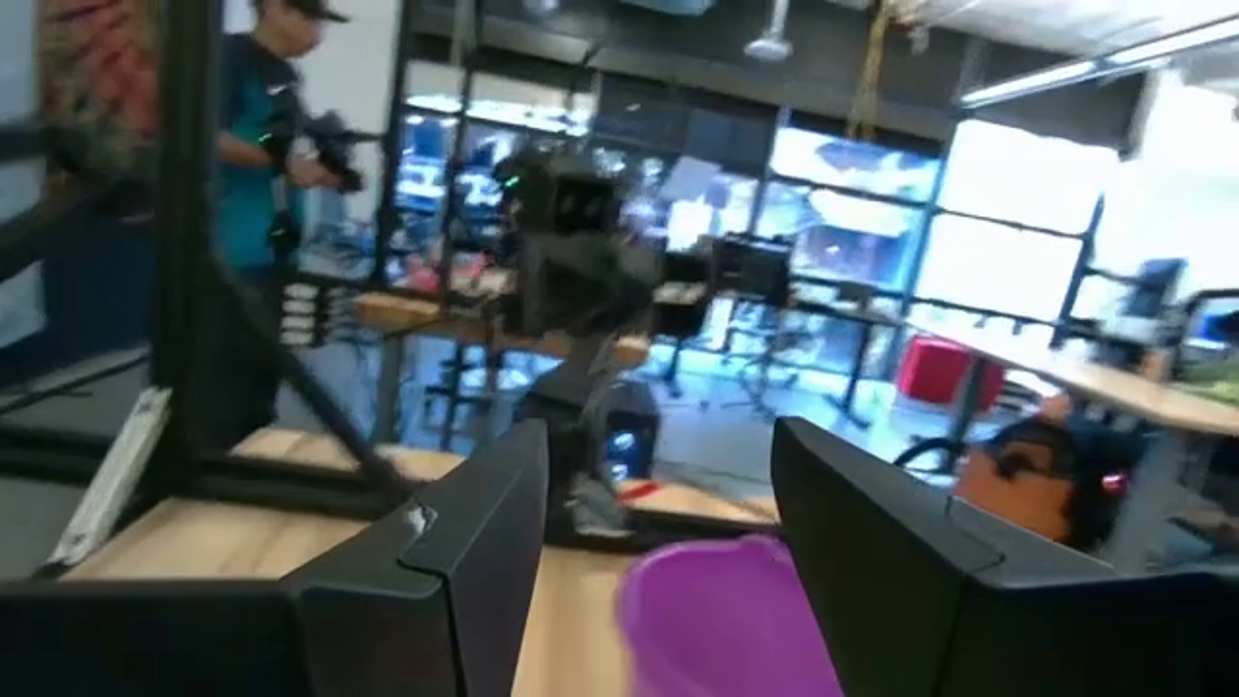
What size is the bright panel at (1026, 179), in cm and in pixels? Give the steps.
Actual size ≈ 103.3 cm
Edges: (949, 162), (1097, 195)
Size in pixels = √((1097 - 949)² + (195 - 162)²) = 152 px
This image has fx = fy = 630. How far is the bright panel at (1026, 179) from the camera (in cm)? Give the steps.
Distance = focal length × actual size / size in pixels = 630 × 103.3 / 152 = 428.2 cm
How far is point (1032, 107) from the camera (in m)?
4.303
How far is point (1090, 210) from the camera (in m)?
4.360
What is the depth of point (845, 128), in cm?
441.5
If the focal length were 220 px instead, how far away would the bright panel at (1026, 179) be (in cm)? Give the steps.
Distance = focal length × actual size / size in pixels = 220 × 103.3 / 152 = 149.5 cm
